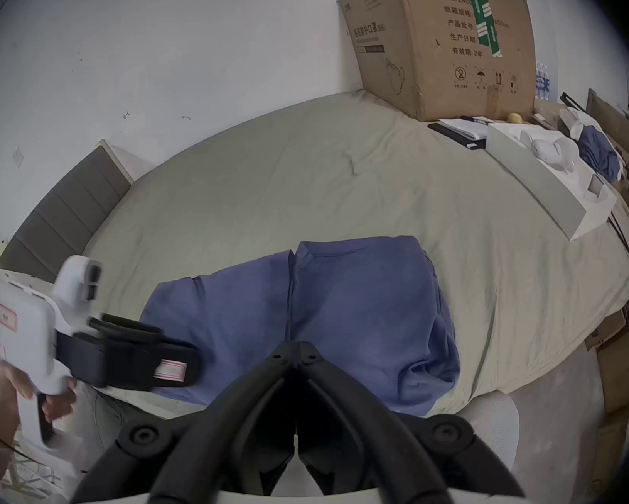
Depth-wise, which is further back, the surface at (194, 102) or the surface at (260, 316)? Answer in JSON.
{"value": "surface at (194, 102)"}

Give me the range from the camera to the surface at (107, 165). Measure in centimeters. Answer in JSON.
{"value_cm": 83.4}

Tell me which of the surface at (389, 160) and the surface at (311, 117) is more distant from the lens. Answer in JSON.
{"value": "surface at (311, 117)"}

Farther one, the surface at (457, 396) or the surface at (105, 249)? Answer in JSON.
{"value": "surface at (105, 249)"}

